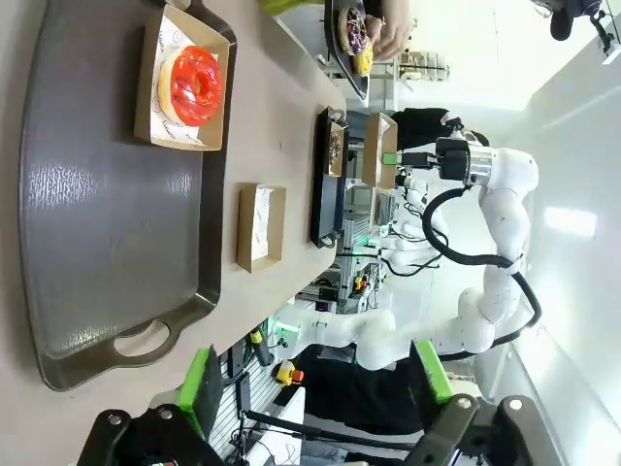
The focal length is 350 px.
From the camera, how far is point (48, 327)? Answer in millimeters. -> 233 mm
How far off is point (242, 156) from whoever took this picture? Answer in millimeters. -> 544 mm
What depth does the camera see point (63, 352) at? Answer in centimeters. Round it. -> 25 cm
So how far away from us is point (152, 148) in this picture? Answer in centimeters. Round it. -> 34 cm
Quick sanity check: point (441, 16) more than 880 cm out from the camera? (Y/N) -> N
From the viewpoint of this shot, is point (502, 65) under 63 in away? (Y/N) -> N
